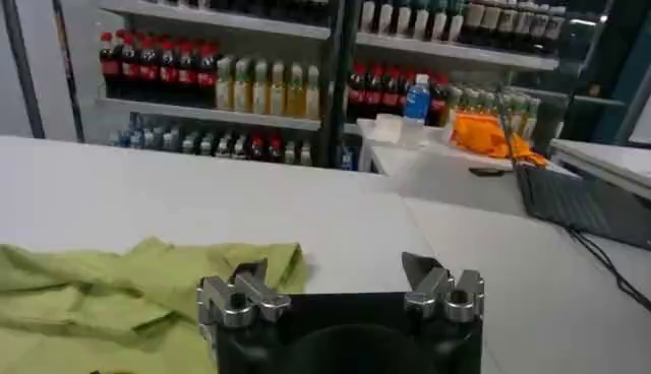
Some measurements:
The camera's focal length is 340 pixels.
Please tell me the depth of pixel 481,212 as seen from the camera.
Options: 0.6 m | 0.4 m
0.6 m

Camera-to-pixel 292,17 range?
Options: 0.6 m | 0.3 m | 2.7 m | 1.3 m
1.3 m

Roughly how far is pixel 481,212 from pixel 611,238 in the actual scene in m? A rough figure will do.
0.2 m

